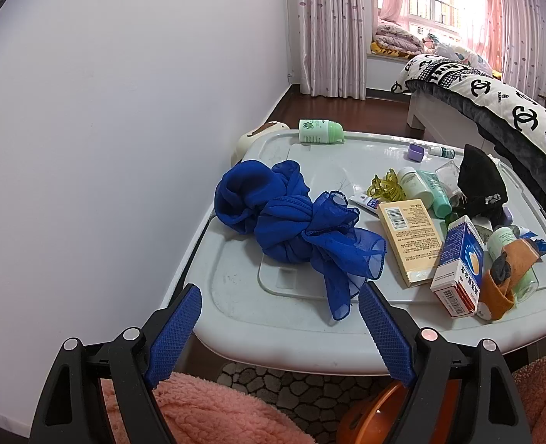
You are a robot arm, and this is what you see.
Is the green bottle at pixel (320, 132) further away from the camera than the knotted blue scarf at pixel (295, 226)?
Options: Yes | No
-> Yes
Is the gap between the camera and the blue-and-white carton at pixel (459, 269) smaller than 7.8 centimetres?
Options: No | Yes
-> No
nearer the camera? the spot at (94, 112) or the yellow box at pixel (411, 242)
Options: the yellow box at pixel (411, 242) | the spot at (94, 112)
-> the yellow box at pixel (411, 242)
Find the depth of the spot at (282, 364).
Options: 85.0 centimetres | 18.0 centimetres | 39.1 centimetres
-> 18.0 centimetres
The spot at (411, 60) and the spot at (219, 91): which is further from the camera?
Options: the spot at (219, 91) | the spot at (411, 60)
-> the spot at (411, 60)
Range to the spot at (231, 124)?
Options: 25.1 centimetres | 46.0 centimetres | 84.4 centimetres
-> 84.4 centimetres
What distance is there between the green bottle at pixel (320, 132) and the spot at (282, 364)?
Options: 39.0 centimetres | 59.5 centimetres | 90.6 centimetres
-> 39.0 centimetres
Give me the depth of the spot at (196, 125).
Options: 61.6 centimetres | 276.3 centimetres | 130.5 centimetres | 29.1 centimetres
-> 61.6 centimetres
